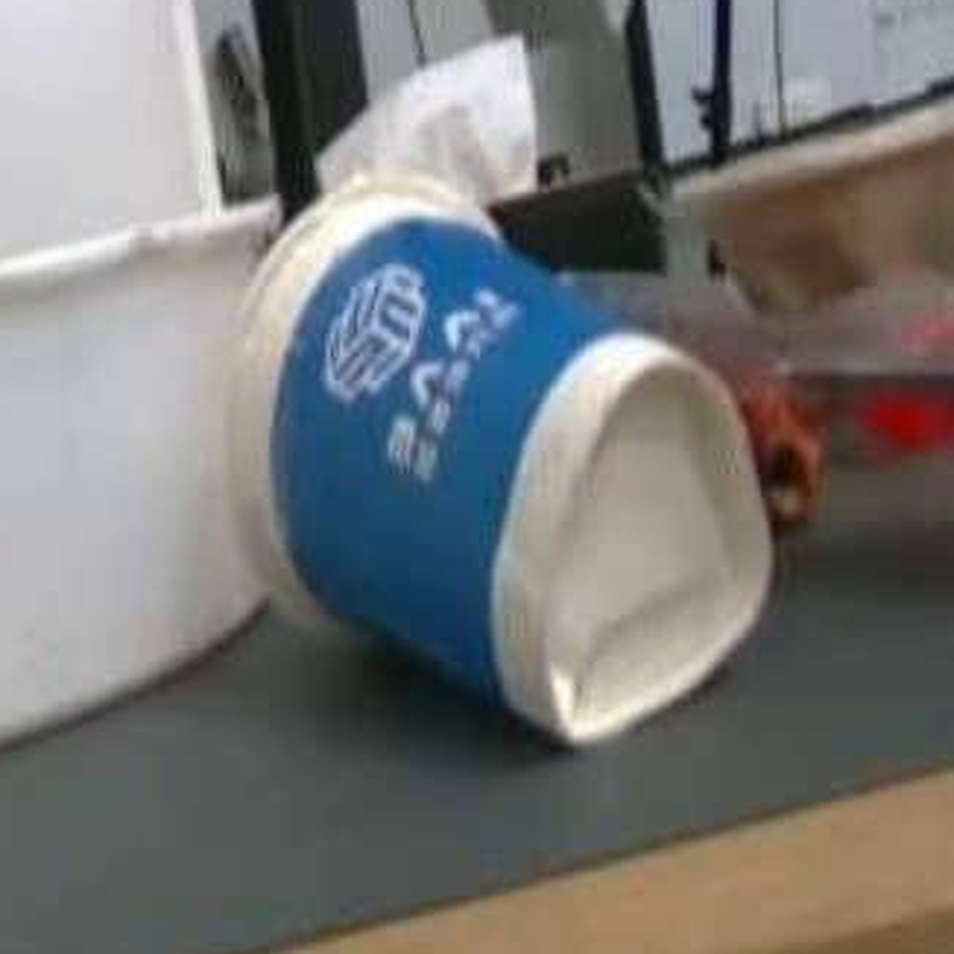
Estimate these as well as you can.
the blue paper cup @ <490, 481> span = 13cm.
